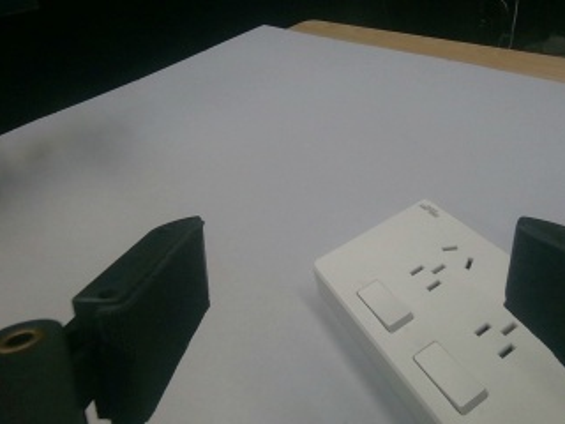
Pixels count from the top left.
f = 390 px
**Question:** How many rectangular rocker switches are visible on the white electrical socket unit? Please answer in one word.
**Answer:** Two

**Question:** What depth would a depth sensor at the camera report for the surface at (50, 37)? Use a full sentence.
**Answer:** The camera sees the surface at (50, 37) at a depth of 59.0 cm.

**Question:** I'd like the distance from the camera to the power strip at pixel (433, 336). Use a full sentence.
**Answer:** The z-distance from the camera to the power strip at pixel (433, 336) is 17.0 cm.

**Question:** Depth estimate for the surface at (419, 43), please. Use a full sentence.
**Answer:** The surface at (419, 43) has a depth from the camera of 54.8 cm.

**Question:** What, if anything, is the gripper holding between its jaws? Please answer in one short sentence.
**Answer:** The gripper is not holding anything.

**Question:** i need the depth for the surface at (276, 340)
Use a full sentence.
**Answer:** From where the picture was taken, the surface at (276, 340) is about 21.2 cm away.

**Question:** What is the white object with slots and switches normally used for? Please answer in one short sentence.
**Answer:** It is normally used to supply electricity to devices that are plugged into it.

